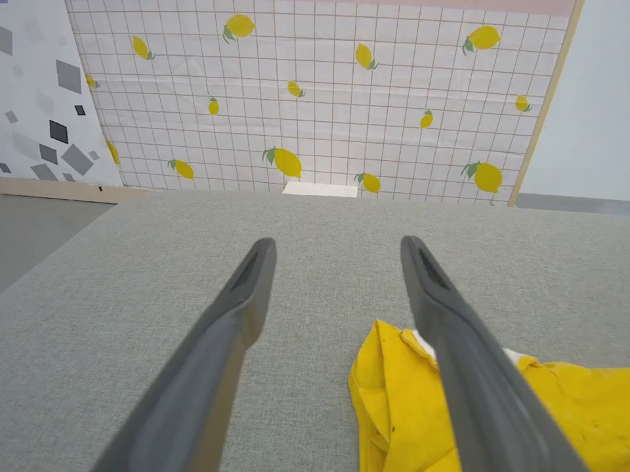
ok so the spot at pixel x=342, y=250 and the spot at pixel x=29, y=143, which one is further away from the camera in this shot
Tell me briefly.
Answer: That's the spot at pixel x=29, y=143.
Measure the spot at pixel x=311, y=115 to the spot at pixel x=342, y=250, straight line. [cm] Tell me briefly.
Answer: My estimate is 63.8 cm.
Where along the depth axis is the spot at pixel x=6, y=304, counting from the camera? [cm] Tell me briefly.
Answer: Approximately 30.1 cm.
What distance separates the spot at pixel x=311, y=115 from the camera? [cm] Tell me briefly.
Answer: Looks like 87.1 cm.
Guess how far the spot at pixel x=485, y=114 is from the lens. [cm] Tell me briefly.
Answer: The spot at pixel x=485, y=114 sits about 80.5 cm away.
Looking at this photo, is the spot at pixel x=28, y=67 farther from the camera than the spot at pixel x=457, y=37?
Answer: yes
Distance from the spot at pixel x=29, y=143 to the spot at pixel x=485, y=114? [cm] Tell me briefly.
Answer: 142.4 cm or so.
